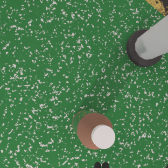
the bottle horizontal side vs hand - Left
remaining end effector advance to the bottle - 13cm
